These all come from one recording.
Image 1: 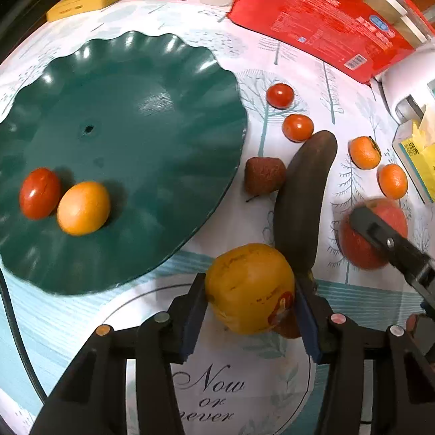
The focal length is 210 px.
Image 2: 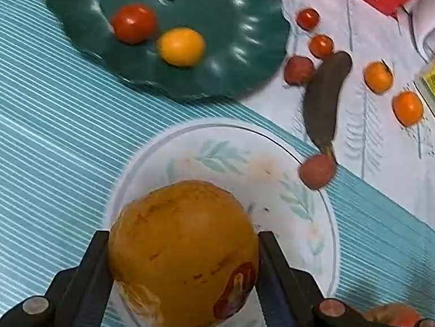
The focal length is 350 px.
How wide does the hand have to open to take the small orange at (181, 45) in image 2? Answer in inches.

1.5 inches.

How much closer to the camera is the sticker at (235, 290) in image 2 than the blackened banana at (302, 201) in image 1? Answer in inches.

1.8 inches.

